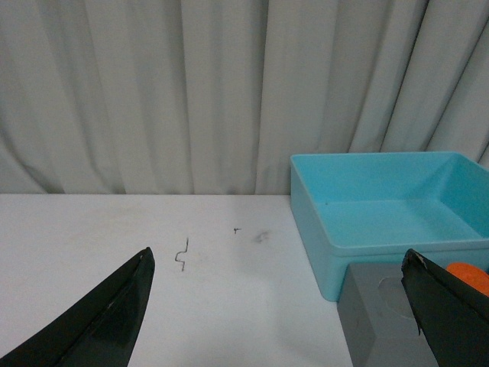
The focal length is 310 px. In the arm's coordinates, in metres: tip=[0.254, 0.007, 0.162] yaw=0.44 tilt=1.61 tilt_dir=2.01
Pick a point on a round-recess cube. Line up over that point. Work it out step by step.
Round-recess cube: pixel (377, 321)
Where the gripper would land: below the picture
Gap right in the picture ~ 0.119 m
Gap up in the picture ~ 0.110 m
Picture right, in the arm's axes = (cos(yaw), sin(yaw)) = (cos(0.44), sin(0.44)) = (0.905, 0.426)
Picture up, in the arm's axes = (-sin(yaw), cos(yaw)) = (-0.426, 0.905)
Move = gap right * picture right + gap up * picture up = 0.119 * (0.905, 0.426) + 0.110 * (-0.426, 0.905) = (0.061, 0.150) m
Target = tip + move = (0.254, 0.007) + (0.061, 0.150) = (0.315, 0.157) m
Distance to move = sqrt(0.061**2 + 0.150**2) = 0.162 m
Lined up already (within 0.02 m)? 0.162 >= 0.02, so no
